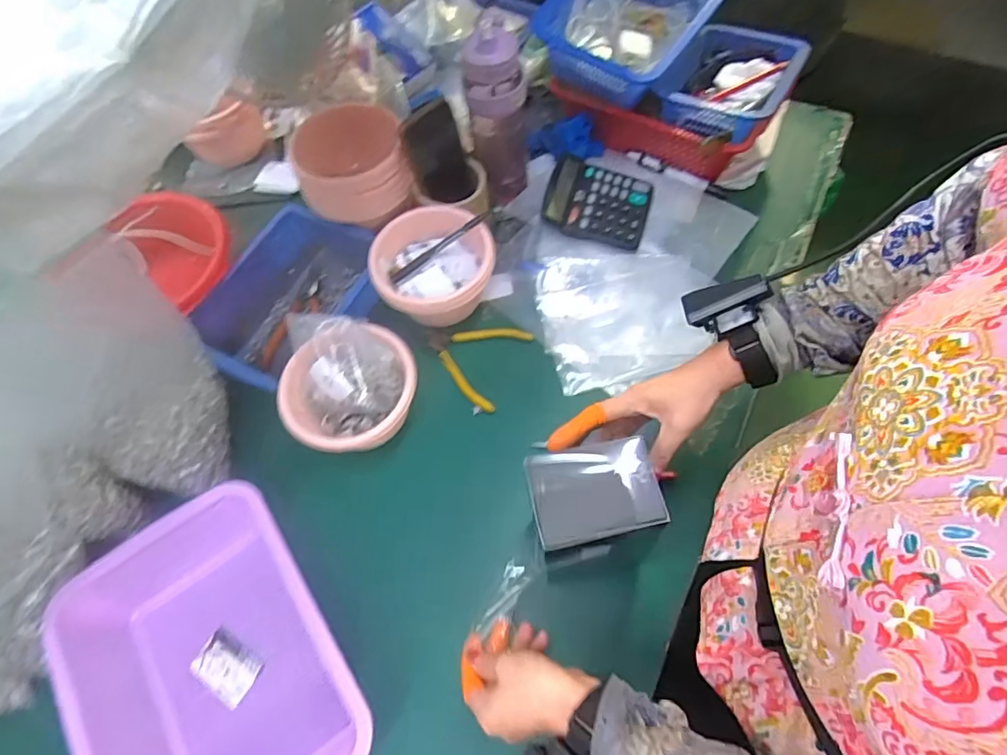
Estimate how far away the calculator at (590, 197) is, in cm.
76.5
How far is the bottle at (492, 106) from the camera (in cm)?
71.6
